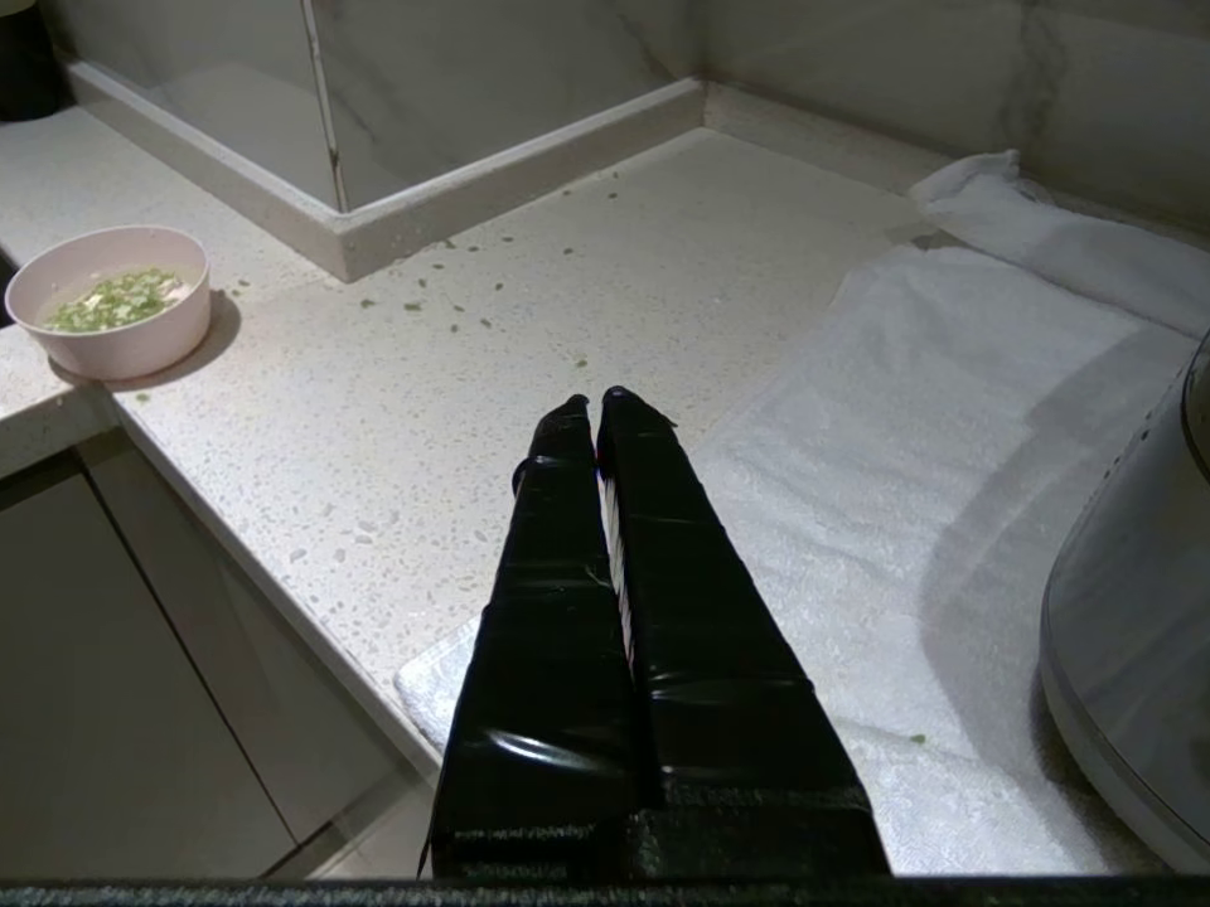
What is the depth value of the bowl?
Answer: 486 millimeters
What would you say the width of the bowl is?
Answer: 117 millimeters
